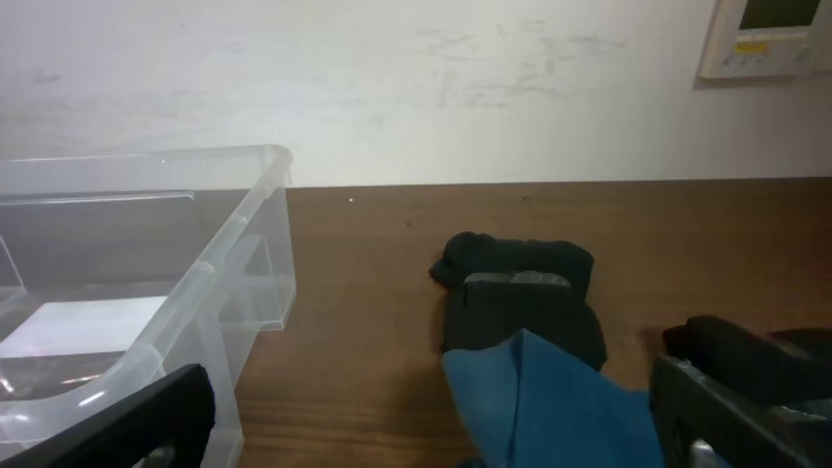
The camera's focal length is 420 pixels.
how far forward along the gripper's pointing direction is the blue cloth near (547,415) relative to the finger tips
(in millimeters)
74mm
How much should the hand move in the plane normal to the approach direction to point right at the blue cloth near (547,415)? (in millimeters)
Right by 64mm and down by 91mm
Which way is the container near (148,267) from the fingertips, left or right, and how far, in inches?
Left by 10.9in
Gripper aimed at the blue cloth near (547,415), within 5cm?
Nope
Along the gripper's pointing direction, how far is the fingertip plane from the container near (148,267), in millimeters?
307mm
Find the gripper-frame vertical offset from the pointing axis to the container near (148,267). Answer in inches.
Down by 5.6in
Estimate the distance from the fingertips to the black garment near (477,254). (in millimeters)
315mm
